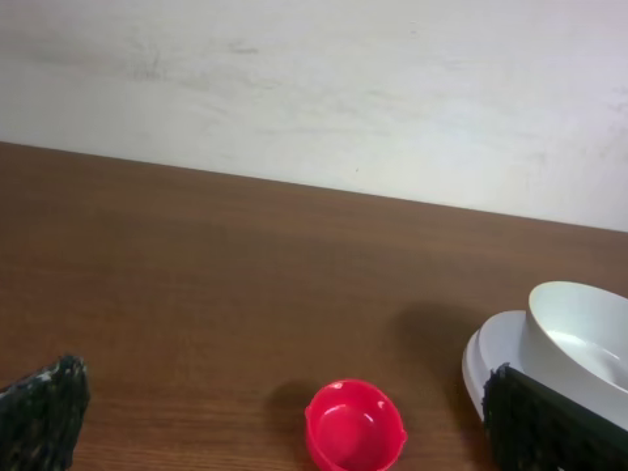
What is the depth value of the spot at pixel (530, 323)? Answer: 28.8 centimetres.
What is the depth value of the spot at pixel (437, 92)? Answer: 58.5 centimetres.
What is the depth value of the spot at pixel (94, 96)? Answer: 55.7 centimetres.
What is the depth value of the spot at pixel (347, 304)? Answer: 39.7 centimetres.
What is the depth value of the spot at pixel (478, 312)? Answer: 43.0 centimetres.
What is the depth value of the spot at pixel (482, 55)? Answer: 56.4 centimetres.
